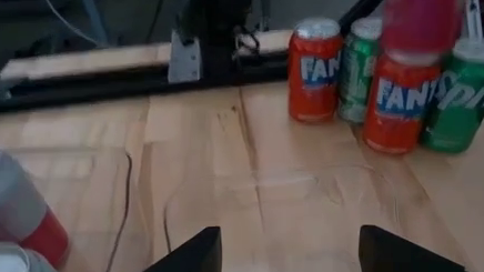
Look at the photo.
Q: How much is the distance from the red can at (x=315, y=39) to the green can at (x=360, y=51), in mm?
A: Approximately 53 mm.
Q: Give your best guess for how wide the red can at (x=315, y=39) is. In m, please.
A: The red can at (x=315, y=39): about 0.06 m.
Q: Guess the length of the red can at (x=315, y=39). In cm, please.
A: Roughly 13 cm.
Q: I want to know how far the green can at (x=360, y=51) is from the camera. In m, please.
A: Its depth is about 0.41 m.
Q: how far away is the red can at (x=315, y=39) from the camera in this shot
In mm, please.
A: Roughly 412 mm from the viewpoint.
